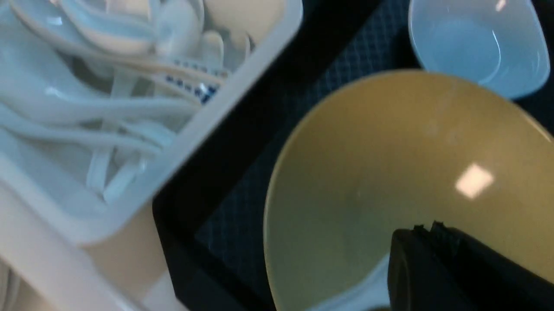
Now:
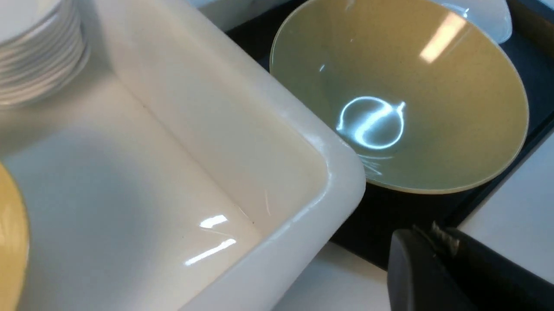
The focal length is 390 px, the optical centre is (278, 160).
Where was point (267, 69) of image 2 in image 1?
[254, 193]
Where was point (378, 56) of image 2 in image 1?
[392, 154]
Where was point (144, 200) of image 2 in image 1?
out of view
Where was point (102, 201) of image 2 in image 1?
out of view
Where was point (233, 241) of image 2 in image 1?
out of view
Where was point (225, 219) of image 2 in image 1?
out of view
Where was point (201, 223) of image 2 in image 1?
out of view
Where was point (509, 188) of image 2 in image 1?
out of view
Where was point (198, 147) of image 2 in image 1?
out of view
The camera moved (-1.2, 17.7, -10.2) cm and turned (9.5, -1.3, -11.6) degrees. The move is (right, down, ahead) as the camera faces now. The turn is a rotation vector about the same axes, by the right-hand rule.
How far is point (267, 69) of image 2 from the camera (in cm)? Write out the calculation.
Same point in image 1: (254, 193)
Lens distortion: small
Without the rotation = (254, 193) rotated by (-9.5, 1.3, 11.6) degrees = (249, 254)
Shift in y = 254 - 69 = 185 px
Pixels from centre = 254 - 160 = 94 px
Depth = (focal length * move down - pixels from centre * move ahead) / shift = (390 * 17.7 - 94 * (-10.2)) / 185 = (6903 - (-958.8)) / 185 = 7861.8 / 185 = 42.5 cm
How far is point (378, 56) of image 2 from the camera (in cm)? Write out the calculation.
Same point in image 1: (392, 154)
Lens distortion: small
Without the rotation = (392, 154) rotated by (-9.5, 1.3, 11.6) degrees = (396, 244)
Shift in y = 244 - 56 = 188 px
Pixels from centre = 244 - 160 = 84 px
Depth = (focal length * move down - pixels from centre * move ahead) / shift = (390 * 17.7 - 84 * (-10.2)) / 188 = (6903 - (-856.8)) / 188 = 7759.8 / 188 = 41.3 cm
